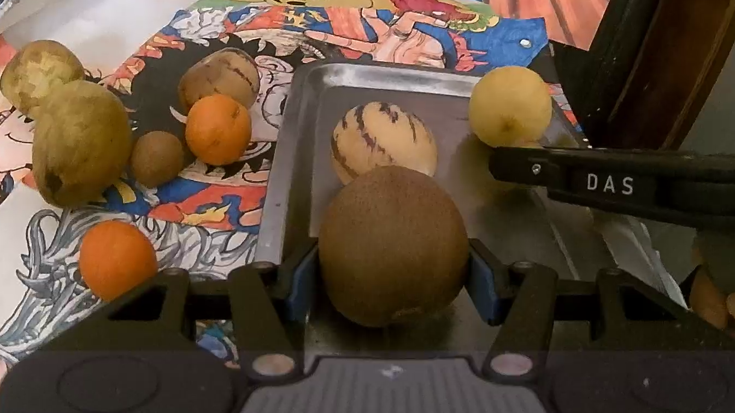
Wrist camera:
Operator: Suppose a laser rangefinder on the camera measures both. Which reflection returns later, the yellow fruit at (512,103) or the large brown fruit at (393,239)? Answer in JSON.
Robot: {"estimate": "the yellow fruit"}
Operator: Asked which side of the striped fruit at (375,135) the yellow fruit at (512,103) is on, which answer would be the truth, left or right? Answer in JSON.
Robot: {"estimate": "right"}
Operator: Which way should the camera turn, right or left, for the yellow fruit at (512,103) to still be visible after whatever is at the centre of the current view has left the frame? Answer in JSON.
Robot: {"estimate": "right"}
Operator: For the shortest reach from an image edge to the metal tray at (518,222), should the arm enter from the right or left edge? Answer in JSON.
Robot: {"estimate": "right"}
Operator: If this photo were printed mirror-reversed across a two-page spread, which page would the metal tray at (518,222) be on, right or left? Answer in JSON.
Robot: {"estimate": "left"}
